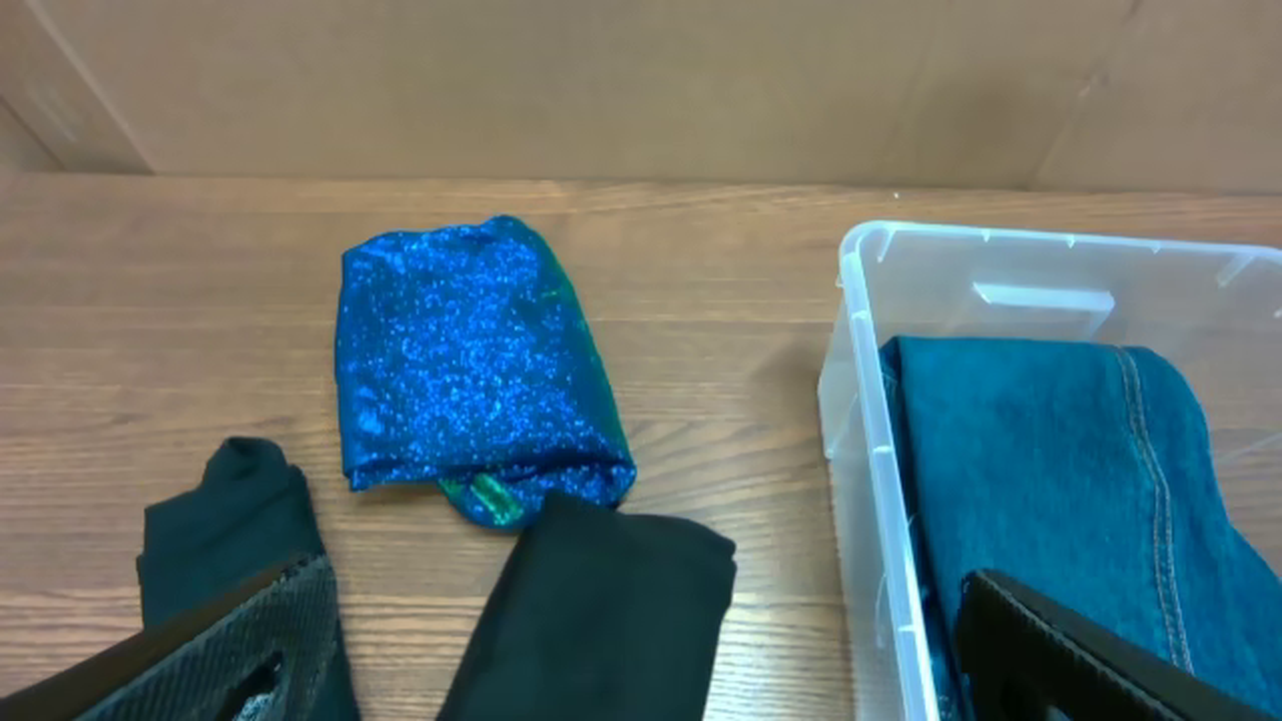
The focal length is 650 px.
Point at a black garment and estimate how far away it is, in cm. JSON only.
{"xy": [593, 637], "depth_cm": 33.1}
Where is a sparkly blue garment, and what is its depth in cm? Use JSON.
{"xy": [477, 413], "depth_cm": 39.6}
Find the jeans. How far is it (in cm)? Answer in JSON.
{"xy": [1052, 447], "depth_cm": 36.6}
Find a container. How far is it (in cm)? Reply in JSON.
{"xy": [1182, 299], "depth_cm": 40.0}
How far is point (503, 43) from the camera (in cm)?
49.7
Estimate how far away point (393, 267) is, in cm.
44.5
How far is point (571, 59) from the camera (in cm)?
50.8
